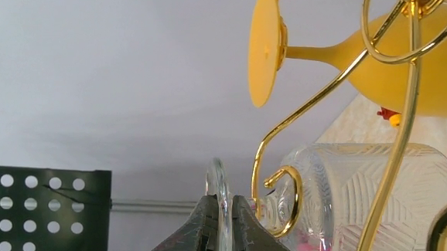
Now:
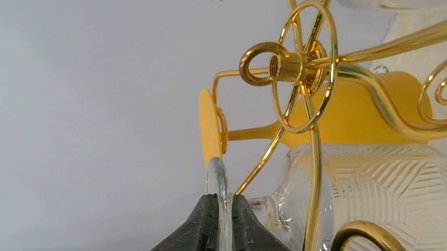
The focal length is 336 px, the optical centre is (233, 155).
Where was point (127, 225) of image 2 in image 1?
[149, 127]
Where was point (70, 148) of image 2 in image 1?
[101, 38]
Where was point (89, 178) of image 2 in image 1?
[117, 72]
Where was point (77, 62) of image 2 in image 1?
out of view
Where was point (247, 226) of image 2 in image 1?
on the gripper
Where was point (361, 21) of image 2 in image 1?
out of view
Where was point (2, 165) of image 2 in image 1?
[31, 44]
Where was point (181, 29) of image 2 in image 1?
out of view
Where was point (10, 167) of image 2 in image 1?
[39, 47]
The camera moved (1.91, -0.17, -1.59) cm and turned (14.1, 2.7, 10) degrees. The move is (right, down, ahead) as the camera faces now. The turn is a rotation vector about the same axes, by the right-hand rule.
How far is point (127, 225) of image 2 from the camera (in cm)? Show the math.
Same point in image 1: (149, 127)
Lens distortion: small
Corrected for the turn = (149, 127) rotated by (-14.1, -2.7, -10) degrees = (134, 227)
Shift in x = 134 - 127 = 7 px, too small to triangulate
Estimated depth ≈ 69.3 cm
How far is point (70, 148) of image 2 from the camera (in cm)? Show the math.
Same point in image 1: (101, 38)
Lens distortion: small
Corrected for the turn = (101, 38) rotated by (-14.1, -2.7, -10) degrees = (78, 148)
Shift in x = 78 - 70 = 8 px, too small to triangulate
Estimated depth ≈ 53.1 cm
